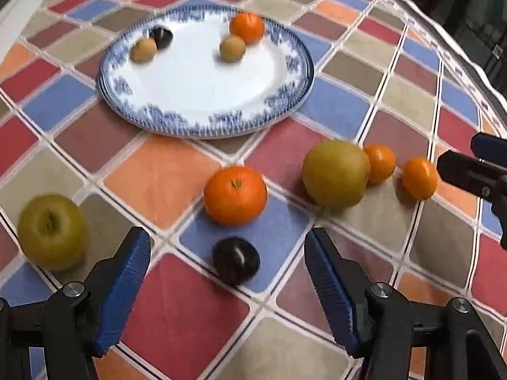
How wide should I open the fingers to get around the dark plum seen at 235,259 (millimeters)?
Somewhere near 30 millimeters.
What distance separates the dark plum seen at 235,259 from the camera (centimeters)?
Around 15.9 centimeters.
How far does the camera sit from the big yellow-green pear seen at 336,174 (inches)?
About 6.9 inches.
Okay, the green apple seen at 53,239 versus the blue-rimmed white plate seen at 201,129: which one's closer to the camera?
Should be the green apple.
